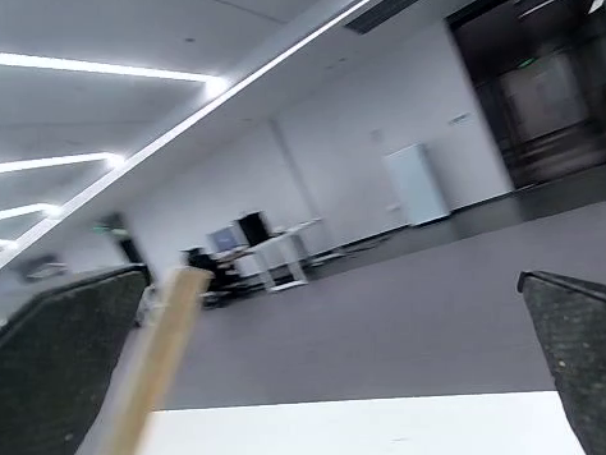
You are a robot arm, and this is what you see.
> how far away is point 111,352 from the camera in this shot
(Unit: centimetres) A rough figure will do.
8 centimetres
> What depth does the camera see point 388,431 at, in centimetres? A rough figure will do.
42 centimetres
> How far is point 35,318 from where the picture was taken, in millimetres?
64 millimetres
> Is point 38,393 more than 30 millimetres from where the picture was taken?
Yes
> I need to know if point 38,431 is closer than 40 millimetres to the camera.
No
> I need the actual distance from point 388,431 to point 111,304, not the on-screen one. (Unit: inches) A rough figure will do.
17 inches
